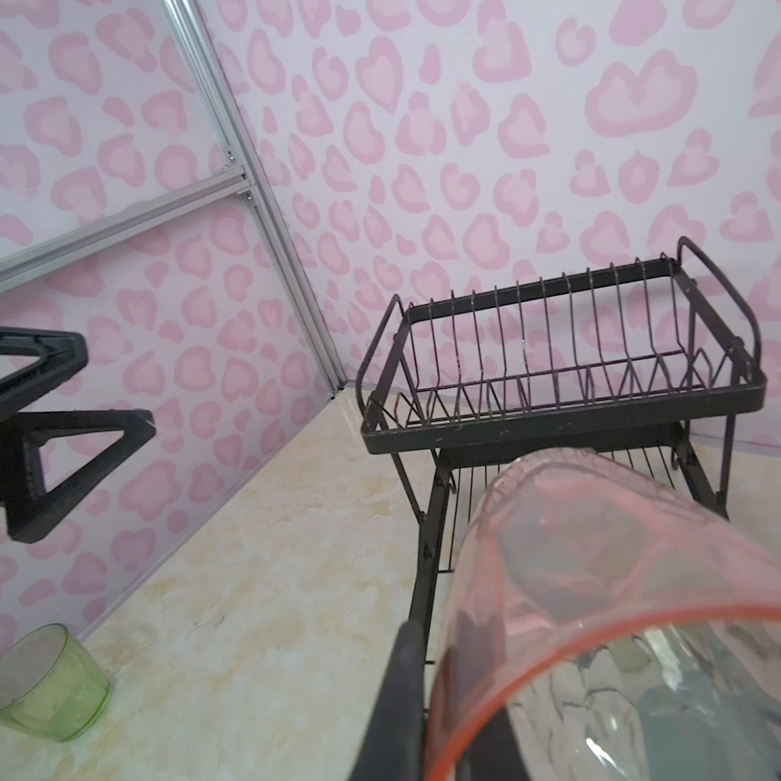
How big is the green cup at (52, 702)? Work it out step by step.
Real span ≈ 11.7 cm
Opposite edges: (5, 652), (81, 733)
Span in the image = √((81 - 5)² + (733 - 652)²) = 111 px
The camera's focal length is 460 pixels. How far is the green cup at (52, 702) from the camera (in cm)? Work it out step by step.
Depth = focal length × real span / span in the image = 460 × 11.7 / 111 = 48.5 cm
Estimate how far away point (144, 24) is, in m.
0.632
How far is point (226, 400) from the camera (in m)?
0.800
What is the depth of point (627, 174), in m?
0.490
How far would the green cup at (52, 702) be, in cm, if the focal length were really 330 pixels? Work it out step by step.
Depth = focal length × real span / span in the image = 330 × 11.7 / 111 = 34.8 cm
